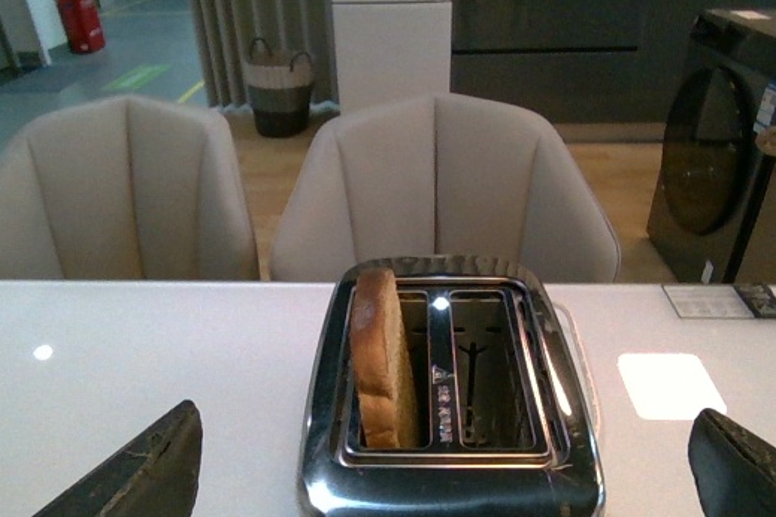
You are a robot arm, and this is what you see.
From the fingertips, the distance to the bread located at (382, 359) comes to 8 inches.
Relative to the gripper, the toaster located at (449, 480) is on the right.
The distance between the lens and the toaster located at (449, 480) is 11 inches.
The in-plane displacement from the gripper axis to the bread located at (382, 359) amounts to 1 inch left and 4 inches down.
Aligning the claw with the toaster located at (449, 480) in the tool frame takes 1 inch to the right and 6 inches down.
